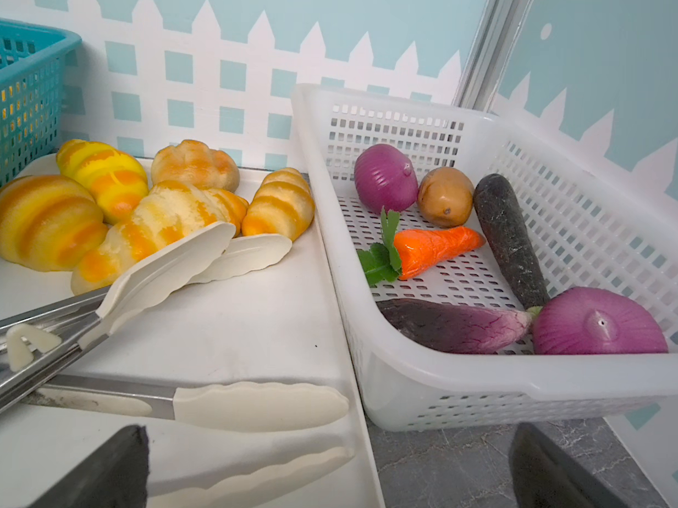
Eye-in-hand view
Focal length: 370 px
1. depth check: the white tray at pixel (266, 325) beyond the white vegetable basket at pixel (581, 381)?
yes
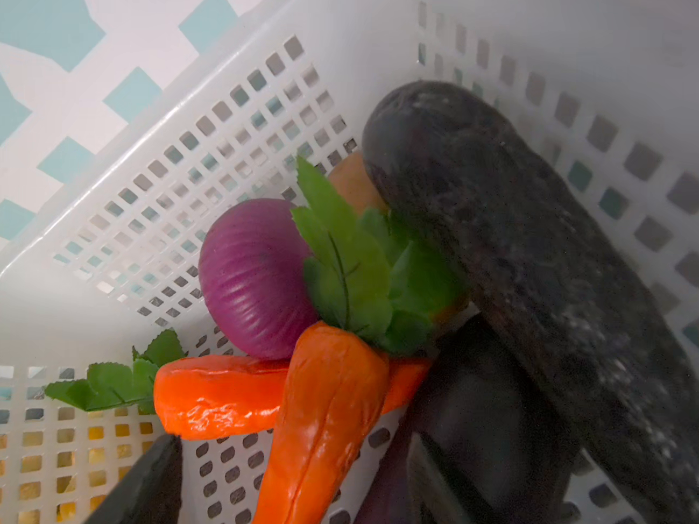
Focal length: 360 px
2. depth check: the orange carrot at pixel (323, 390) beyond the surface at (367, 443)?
no
